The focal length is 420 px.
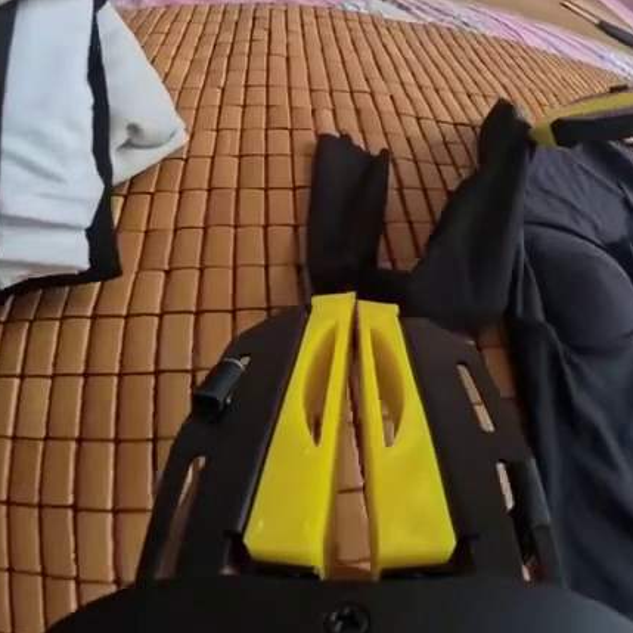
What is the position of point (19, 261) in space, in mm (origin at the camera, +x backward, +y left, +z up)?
(-194, 162, 27)

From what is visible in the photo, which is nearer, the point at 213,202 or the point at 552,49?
the point at 213,202

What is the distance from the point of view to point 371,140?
1.277 feet

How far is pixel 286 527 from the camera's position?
0.215 ft

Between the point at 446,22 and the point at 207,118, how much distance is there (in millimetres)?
524

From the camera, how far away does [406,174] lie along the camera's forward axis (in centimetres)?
37.0

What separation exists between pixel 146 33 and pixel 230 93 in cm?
22.5

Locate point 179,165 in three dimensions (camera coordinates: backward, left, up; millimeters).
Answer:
(-349, 125, 133)

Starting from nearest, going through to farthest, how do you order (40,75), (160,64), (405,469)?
(405,469) → (40,75) → (160,64)

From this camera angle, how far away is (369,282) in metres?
0.296

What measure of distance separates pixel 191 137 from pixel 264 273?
178 millimetres

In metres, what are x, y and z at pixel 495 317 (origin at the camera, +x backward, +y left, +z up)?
(-0.286, -0.131, -0.002)

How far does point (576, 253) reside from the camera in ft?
1.042

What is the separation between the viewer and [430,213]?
0.350 meters

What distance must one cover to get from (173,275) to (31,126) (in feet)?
0.470

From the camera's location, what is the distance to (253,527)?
66mm

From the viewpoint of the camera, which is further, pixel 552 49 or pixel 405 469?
pixel 552 49

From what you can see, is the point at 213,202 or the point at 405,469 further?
the point at 213,202

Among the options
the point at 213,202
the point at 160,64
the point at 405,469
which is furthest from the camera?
the point at 160,64

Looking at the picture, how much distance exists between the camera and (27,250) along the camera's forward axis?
0.195 meters

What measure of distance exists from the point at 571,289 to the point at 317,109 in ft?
1.016

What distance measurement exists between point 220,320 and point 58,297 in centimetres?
12.7

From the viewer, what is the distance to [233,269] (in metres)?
0.305
